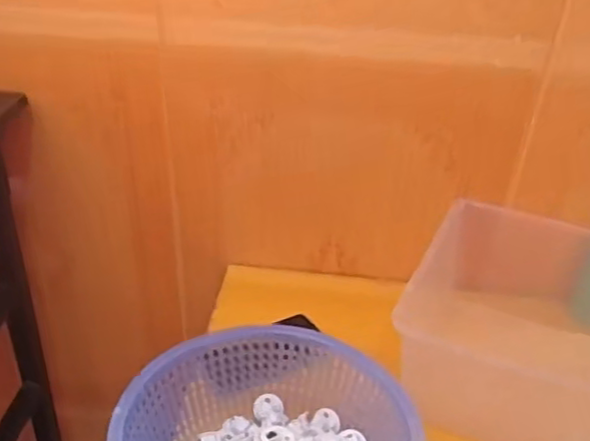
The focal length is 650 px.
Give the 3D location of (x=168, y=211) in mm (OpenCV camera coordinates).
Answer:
(-179, -10, 921)

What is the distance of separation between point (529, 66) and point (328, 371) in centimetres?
42.0

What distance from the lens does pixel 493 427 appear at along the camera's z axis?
0.653m

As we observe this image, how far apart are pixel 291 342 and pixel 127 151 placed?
0.369 metres

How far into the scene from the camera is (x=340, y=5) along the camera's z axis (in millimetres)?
763

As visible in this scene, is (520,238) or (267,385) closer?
(267,385)

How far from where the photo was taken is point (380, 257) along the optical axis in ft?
2.938

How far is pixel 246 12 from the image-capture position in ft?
2.535

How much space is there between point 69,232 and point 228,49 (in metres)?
0.371

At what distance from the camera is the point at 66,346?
42.36 inches

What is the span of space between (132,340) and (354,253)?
41.5cm

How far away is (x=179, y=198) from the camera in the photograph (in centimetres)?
90.7

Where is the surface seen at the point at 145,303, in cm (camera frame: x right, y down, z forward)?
(-23.7, 13.4, 101.5)

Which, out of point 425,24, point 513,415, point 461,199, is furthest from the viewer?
point 461,199

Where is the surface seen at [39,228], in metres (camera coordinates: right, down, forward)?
(-0.377, 0.014, 0.953)

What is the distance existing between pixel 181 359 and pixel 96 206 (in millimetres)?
366

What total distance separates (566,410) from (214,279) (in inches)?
21.36

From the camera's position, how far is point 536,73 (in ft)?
2.558

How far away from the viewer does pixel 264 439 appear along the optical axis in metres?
0.609

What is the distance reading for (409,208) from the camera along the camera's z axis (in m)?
0.862

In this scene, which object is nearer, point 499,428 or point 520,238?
point 499,428

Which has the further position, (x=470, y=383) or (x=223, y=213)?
(x=223, y=213)

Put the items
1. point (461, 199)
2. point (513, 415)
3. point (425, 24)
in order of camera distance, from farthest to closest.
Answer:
point (461, 199) → point (425, 24) → point (513, 415)
